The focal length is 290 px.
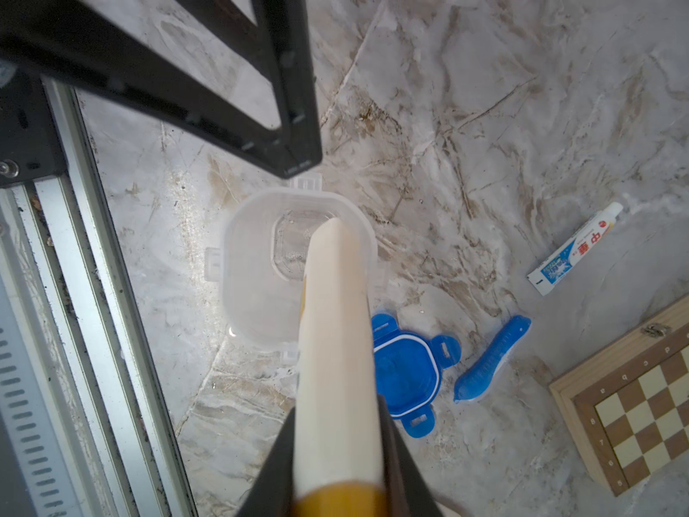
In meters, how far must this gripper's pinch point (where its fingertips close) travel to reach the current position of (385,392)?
0.222

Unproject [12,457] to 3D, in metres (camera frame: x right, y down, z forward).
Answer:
(-0.312, 0.174, 0.266)

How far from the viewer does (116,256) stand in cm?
25.9

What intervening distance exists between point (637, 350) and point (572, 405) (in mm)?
85

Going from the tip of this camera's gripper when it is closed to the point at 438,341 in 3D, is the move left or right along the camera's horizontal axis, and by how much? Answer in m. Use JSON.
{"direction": "right", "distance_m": 0.098}

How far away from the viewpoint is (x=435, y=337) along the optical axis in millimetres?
300

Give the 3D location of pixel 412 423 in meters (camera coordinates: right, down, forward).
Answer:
(0.071, 0.160, 0.305)

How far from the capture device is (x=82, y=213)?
25.1 cm

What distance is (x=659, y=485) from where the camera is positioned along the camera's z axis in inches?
13.86

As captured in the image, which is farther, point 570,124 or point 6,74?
point 570,124

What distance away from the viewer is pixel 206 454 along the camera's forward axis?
0.288 m

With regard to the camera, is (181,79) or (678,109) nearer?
(181,79)

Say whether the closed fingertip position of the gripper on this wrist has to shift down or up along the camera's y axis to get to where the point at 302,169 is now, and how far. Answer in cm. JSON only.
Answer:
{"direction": "up", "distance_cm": 7.6}

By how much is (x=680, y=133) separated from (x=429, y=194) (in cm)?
27.0

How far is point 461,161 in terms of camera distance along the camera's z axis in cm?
28.3

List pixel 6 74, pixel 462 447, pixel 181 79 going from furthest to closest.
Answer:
pixel 462 447
pixel 6 74
pixel 181 79

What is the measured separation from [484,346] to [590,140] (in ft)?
0.722

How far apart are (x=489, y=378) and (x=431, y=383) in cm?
5.7

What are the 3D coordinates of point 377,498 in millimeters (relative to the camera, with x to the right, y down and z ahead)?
(7, 47, 62)

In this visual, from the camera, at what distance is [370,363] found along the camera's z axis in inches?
3.55

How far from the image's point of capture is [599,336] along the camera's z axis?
1.058 feet

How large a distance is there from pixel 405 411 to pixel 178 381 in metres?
0.225

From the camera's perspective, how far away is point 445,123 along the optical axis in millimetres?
277

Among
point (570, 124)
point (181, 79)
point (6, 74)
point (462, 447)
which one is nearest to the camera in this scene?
point (181, 79)

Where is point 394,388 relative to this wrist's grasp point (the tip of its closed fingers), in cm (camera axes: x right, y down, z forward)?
(5.2, 7.5, 20.4)

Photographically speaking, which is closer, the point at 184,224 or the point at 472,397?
the point at 184,224

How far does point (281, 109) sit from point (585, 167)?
34.8cm
